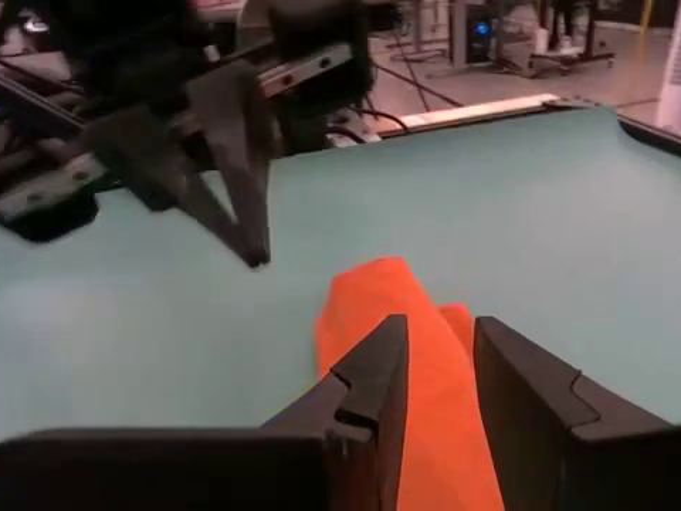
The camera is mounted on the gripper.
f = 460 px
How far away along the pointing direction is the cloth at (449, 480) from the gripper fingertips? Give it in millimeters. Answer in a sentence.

The forward distance from the fingertips along the tool axis to the cloth at (449, 480) is 56 mm.

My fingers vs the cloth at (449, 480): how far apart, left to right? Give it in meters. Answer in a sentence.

The lateral offset of the cloth at (449, 480) from the gripper fingertips is 0.014 m to the right.

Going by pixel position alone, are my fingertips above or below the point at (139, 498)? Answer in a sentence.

In the image, the fingertips are above the point at (139, 498).

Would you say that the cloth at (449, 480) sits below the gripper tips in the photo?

Yes.

